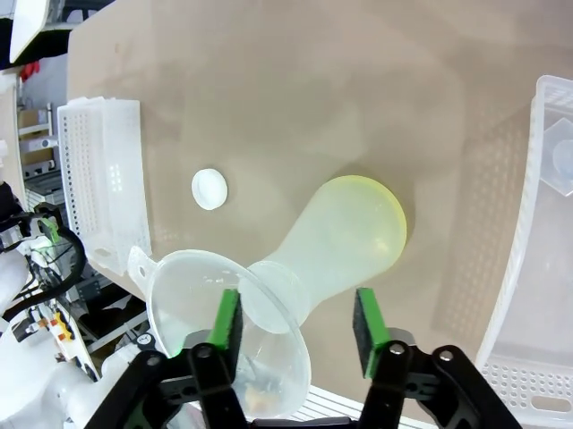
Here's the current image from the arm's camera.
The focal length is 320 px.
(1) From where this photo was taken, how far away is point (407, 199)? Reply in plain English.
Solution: Roughly 0.295 m.
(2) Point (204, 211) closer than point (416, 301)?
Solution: No
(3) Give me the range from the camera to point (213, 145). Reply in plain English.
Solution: It's roughly 0.400 m from the lens.
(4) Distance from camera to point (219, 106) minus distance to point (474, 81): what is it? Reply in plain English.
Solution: Point (219, 106) is farther by 0.146 m.
